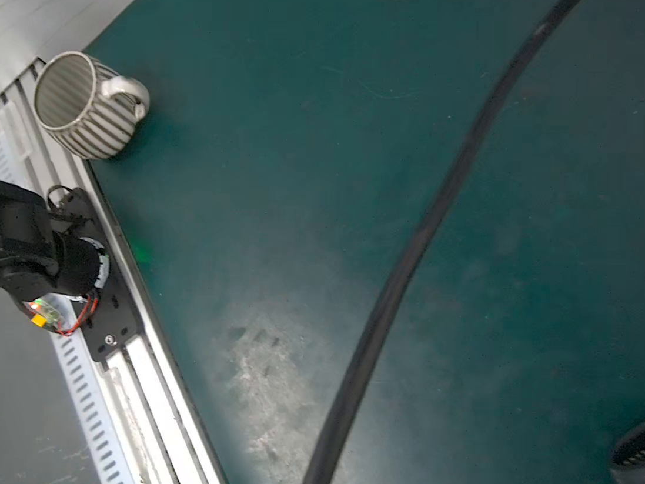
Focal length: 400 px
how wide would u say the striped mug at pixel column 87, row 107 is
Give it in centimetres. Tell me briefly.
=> Somewhere near 12.3 centimeters.
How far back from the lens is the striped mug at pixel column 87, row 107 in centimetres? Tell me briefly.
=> 42.2 centimeters.
